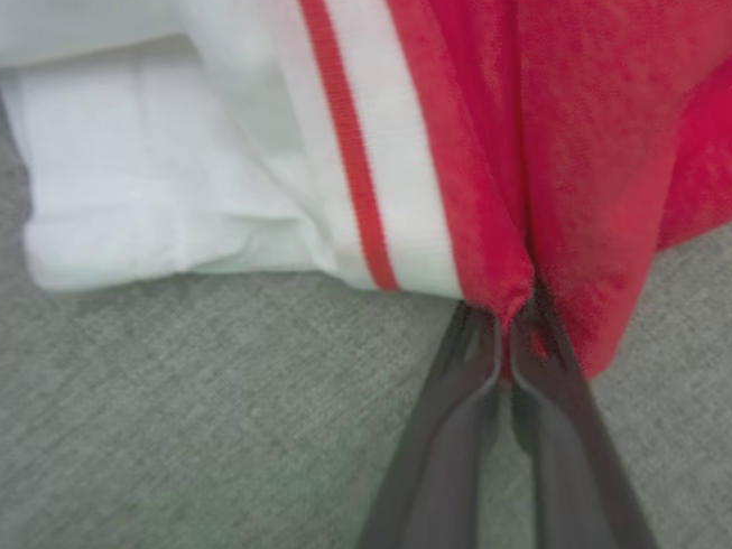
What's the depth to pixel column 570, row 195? It's roughly 3.3 inches from the lens.
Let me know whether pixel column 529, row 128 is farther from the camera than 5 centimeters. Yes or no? Yes.
